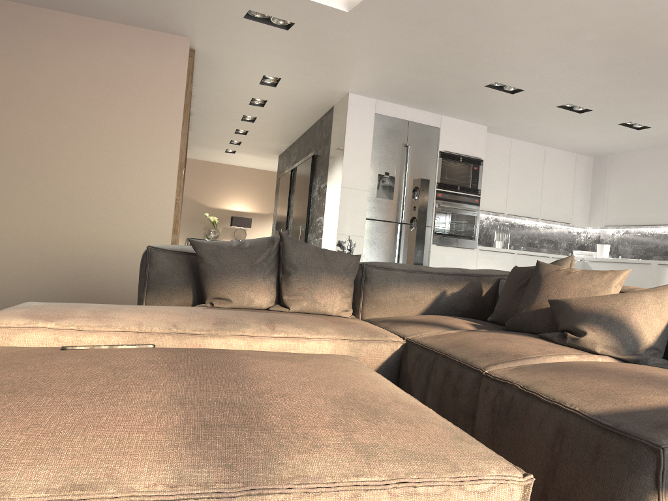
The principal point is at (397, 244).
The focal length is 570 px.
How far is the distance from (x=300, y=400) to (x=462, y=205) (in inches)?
239

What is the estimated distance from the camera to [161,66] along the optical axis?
4910 millimetres

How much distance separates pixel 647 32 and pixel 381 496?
4233mm

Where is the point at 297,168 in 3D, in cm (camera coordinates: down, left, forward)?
(-112, 146, 844)

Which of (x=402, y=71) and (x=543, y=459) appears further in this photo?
(x=402, y=71)

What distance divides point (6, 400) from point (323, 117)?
6.63 meters

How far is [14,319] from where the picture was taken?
6.39ft

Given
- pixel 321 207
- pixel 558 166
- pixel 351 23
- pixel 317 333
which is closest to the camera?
pixel 317 333

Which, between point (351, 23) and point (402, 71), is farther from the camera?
point (402, 71)

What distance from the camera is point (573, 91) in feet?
18.3

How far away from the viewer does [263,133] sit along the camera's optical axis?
28.6 feet

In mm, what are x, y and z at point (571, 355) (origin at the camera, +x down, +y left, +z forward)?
(366, -575, 1891)

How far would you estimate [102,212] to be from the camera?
4.75 m

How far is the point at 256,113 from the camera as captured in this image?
24.6 ft

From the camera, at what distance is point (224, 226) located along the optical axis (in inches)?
478

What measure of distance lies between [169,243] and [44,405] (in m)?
4.28

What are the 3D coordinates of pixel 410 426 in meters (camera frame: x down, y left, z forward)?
(0.32, -0.02, 1.01)

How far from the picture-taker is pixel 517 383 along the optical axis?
63.2 inches

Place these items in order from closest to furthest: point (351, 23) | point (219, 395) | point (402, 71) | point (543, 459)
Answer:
point (219, 395) < point (543, 459) < point (351, 23) < point (402, 71)

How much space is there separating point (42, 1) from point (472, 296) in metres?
4.07

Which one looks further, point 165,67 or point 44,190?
point 165,67

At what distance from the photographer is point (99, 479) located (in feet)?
2.36

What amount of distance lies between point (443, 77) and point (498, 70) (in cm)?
56
